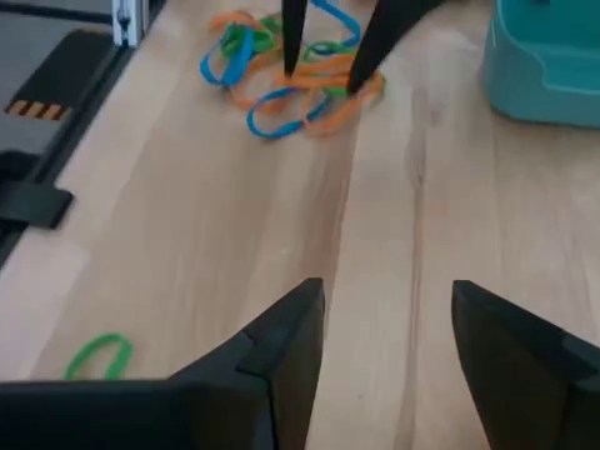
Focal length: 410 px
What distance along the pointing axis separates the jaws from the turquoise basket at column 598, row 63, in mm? Around 249 mm to go.
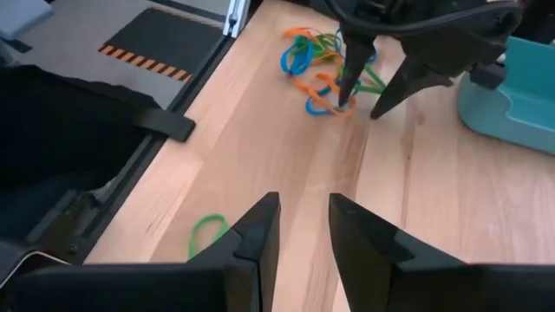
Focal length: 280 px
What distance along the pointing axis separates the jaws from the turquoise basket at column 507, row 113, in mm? Around 169 mm to go.
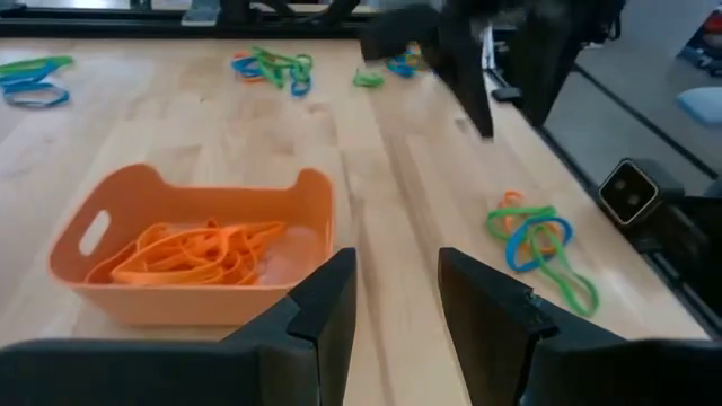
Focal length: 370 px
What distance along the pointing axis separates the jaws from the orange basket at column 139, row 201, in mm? Around 146 mm to go.
